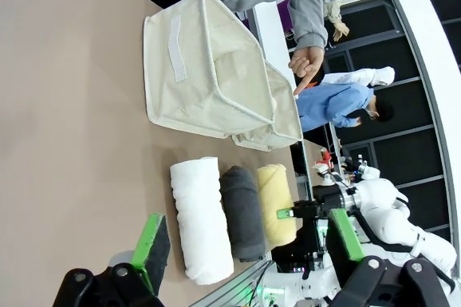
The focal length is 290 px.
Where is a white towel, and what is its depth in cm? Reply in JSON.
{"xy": [201, 218], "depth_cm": 44.4}
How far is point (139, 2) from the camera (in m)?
0.499
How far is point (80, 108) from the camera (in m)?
0.341
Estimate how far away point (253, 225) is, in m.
0.589
